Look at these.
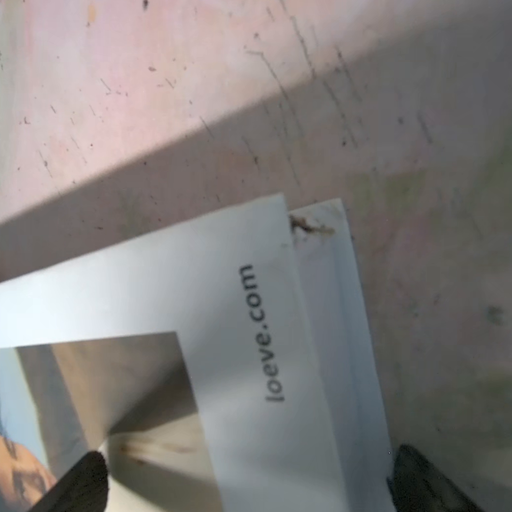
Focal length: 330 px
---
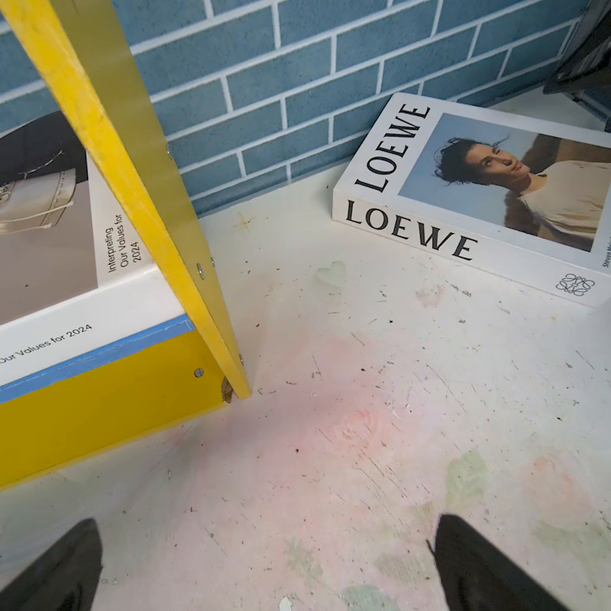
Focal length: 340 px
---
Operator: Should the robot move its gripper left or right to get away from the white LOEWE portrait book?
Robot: left
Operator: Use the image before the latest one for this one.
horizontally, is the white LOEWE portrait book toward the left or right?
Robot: left
